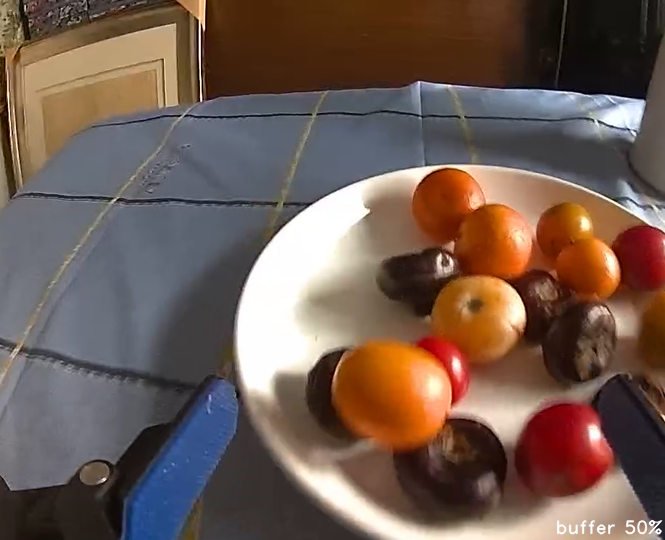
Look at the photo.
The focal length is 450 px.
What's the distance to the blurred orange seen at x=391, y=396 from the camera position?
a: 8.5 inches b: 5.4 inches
b
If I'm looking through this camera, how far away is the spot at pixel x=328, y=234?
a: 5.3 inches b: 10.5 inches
b
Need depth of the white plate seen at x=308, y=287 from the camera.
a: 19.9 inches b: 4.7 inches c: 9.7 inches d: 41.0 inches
c
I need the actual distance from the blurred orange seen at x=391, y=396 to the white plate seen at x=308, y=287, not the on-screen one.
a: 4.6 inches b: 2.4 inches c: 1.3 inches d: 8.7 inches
a
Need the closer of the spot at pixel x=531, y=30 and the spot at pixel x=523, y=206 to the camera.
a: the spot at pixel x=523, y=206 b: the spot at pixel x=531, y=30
a
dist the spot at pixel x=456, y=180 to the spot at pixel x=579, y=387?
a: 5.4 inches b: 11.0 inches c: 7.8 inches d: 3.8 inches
a
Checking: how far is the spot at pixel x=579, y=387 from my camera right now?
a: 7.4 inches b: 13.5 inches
a
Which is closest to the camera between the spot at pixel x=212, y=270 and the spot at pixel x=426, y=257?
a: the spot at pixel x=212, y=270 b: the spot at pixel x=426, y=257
b
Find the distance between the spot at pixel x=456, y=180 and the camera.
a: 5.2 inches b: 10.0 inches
b
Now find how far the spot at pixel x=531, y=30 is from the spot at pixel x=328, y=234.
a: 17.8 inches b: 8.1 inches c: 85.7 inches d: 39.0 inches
d
